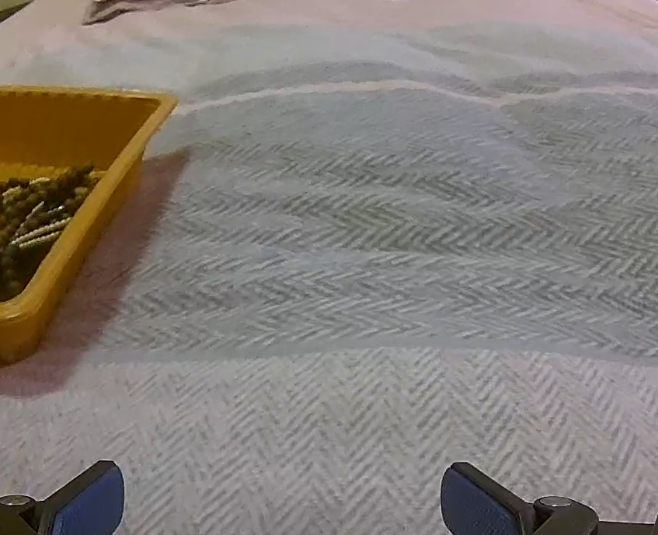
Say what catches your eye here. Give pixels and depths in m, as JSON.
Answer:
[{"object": "grey-and-pink herringbone blanket", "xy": [440, 259], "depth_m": 0.321}]

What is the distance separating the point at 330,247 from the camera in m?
0.34

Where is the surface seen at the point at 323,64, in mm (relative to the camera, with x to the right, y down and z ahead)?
(-3, -199, 547)

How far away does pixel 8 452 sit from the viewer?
0.663 feet

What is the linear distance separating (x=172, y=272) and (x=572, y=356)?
0.22 meters

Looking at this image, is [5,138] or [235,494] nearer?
[235,494]

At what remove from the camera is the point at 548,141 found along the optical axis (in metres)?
0.42

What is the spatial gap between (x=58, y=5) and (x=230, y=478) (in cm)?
128.4

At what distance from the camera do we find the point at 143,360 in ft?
0.84

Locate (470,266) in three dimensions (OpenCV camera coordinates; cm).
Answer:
(7.7, -0.2, 31.3)

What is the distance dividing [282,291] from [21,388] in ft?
0.45

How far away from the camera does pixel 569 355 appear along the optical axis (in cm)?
23.6

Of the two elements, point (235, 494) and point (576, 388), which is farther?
point (576, 388)

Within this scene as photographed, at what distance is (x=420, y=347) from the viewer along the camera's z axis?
24.6 cm

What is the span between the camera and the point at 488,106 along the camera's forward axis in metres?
0.49

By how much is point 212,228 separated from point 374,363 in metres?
0.17

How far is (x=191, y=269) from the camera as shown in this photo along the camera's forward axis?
325mm

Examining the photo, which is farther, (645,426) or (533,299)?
(533,299)
